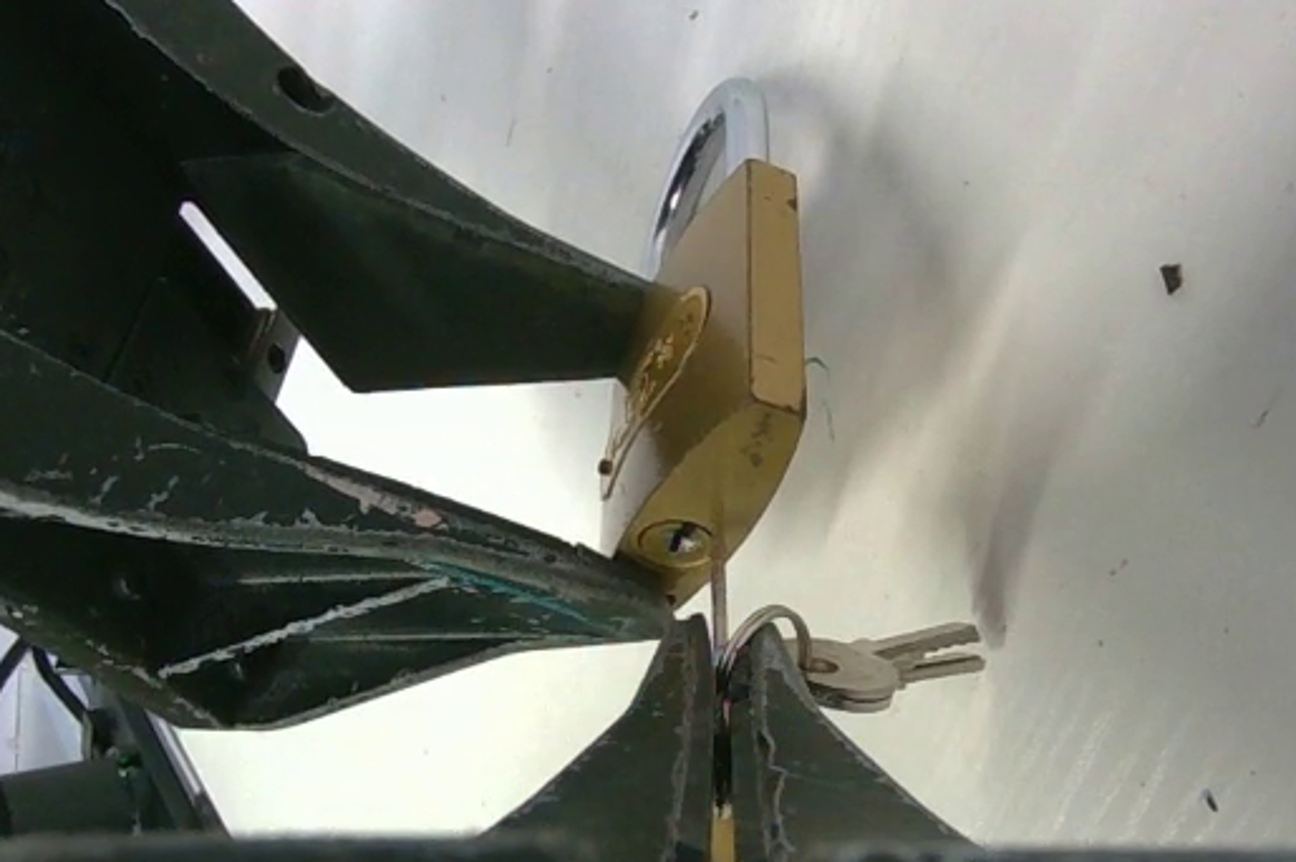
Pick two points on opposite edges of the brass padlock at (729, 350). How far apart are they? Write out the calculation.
True size ≈ 6.6 cm
Endpoints: (658, 574), (787, 171)
Size in the image = √((787 − 658)² + (574 − 171)²) = 423 px
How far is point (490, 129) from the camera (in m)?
0.287
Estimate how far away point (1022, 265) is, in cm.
17.5
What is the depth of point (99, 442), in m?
0.133
